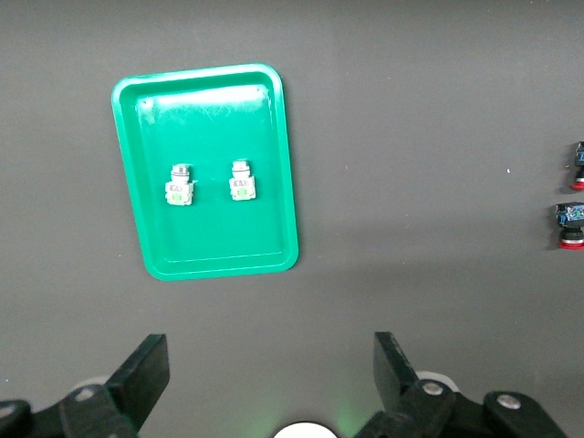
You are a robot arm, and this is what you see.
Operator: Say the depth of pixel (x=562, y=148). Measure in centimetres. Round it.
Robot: 57 cm.
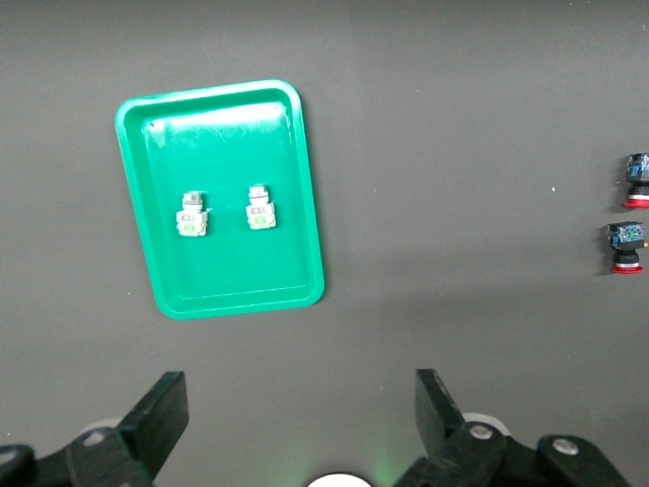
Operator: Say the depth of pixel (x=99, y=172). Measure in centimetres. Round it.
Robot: 59 cm.
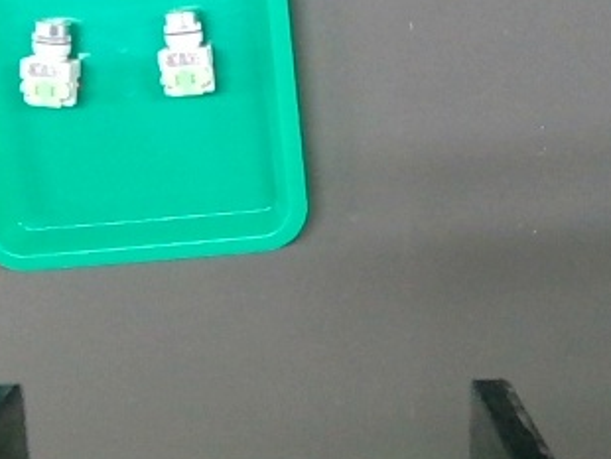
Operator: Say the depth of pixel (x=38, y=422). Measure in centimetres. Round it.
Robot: 70 cm.
